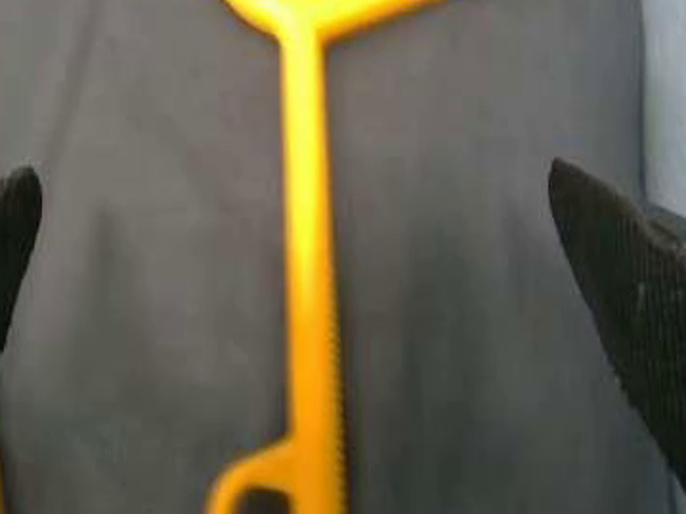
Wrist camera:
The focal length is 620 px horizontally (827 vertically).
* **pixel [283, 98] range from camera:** 175 millimetres
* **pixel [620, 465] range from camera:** 170 millimetres
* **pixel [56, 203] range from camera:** 158 millimetres
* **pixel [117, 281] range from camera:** 157 millimetres
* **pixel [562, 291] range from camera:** 176 millimetres
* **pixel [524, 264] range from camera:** 175 millimetres
